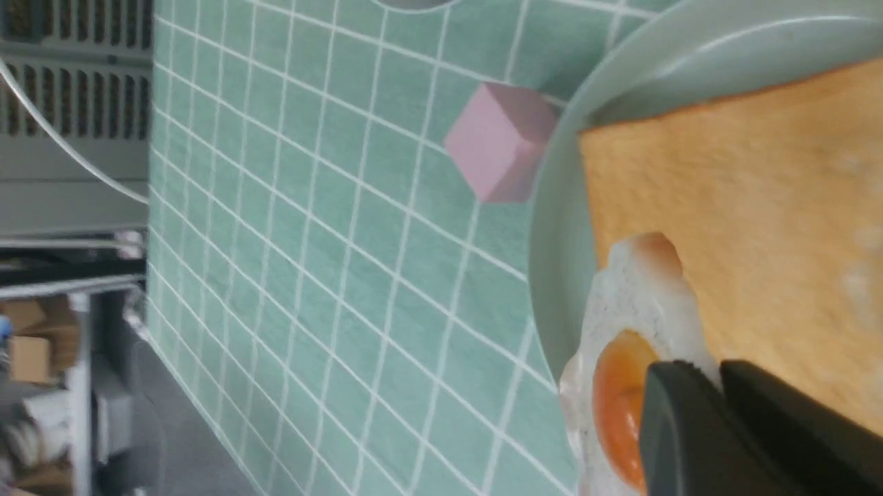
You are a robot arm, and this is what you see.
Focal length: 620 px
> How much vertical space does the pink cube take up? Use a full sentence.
As it sits, the pink cube is 4.3cm tall.
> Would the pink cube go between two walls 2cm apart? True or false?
False
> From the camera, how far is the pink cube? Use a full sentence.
The camera is separated from the pink cube by 24.6cm.
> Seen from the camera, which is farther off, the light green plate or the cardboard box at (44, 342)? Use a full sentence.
As for the light green plate and the cardboard box at (44, 342), the farther away is the cardboard box.
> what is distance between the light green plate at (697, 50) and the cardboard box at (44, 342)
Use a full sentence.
The cardboard box at (44, 342) lies at a distance from the light green plate at (697, 50) of about 263.2cm.
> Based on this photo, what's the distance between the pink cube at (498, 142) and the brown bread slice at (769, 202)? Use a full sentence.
The distance of the pink cube at (498, 142) from the brown bread slice at (769, 202) is about 10.0cm.
